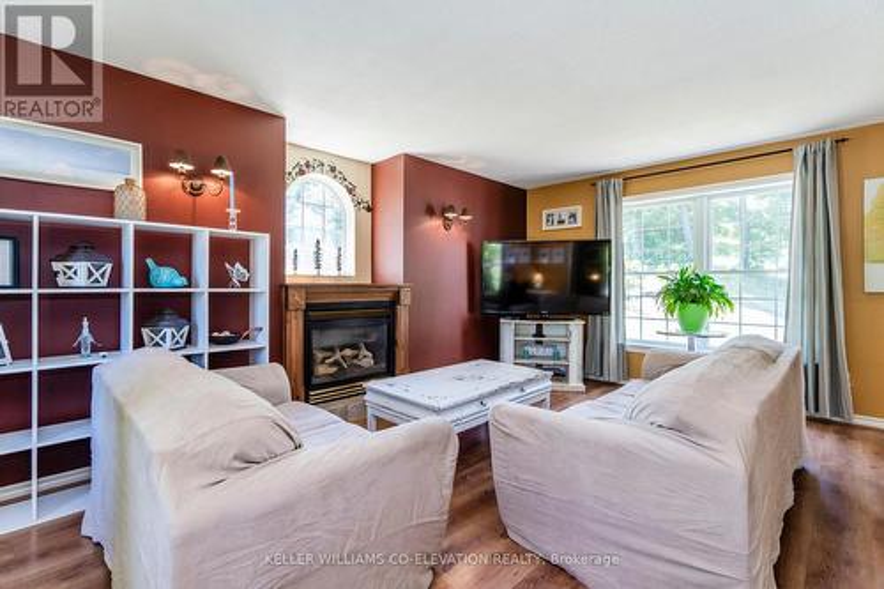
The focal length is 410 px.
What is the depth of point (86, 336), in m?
2.12
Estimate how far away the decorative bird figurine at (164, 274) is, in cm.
233.5
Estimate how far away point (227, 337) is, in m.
2.50
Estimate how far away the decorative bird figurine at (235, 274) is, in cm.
268.9
